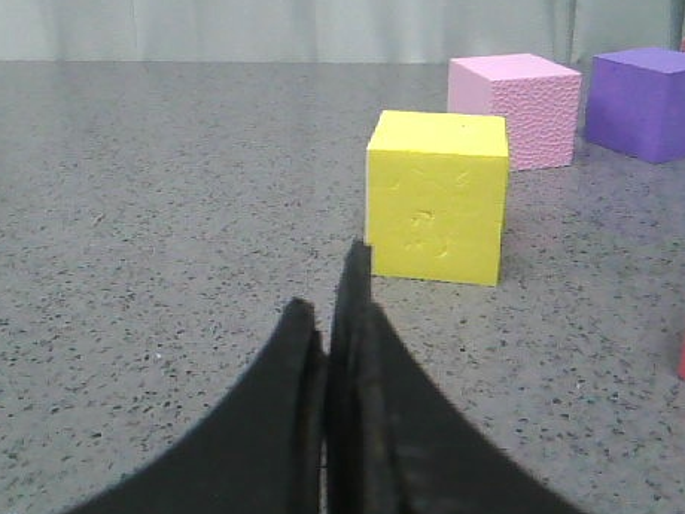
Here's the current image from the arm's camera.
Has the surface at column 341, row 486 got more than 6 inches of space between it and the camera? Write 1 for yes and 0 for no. 0
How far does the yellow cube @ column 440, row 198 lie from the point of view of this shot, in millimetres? 316 millimetres.
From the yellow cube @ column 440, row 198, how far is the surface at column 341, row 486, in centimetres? 22.8 centimetres.
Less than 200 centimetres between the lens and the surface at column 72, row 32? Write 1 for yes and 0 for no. 1
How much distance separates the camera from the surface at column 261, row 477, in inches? 2.8 inches.
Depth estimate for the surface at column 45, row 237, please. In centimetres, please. 37.6 centimetres.
